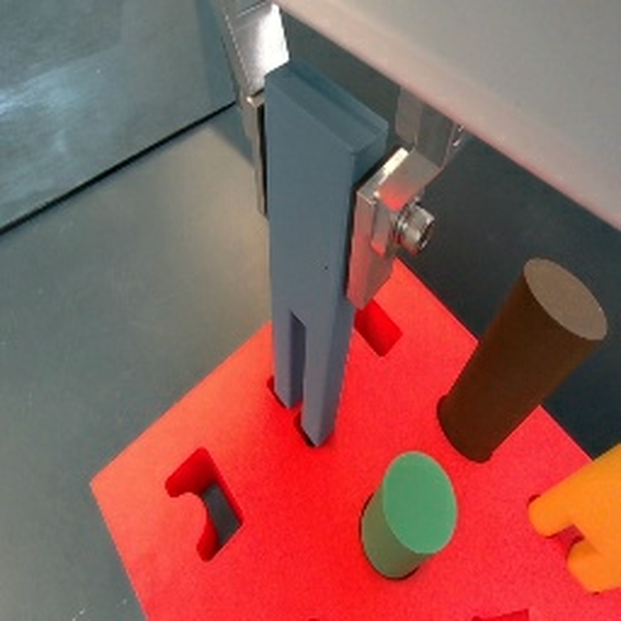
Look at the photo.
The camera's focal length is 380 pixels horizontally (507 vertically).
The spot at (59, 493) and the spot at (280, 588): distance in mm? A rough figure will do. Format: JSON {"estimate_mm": 162}
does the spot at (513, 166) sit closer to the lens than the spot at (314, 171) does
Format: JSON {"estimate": false}
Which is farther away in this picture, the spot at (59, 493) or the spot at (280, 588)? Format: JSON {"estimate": "spot at (59, 493)"}
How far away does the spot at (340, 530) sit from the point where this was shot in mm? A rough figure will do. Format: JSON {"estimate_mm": 201}
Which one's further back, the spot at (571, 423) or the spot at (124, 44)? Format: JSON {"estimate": "spot at (124, 44)"}
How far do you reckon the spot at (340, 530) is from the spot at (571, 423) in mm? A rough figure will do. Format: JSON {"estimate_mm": 197}
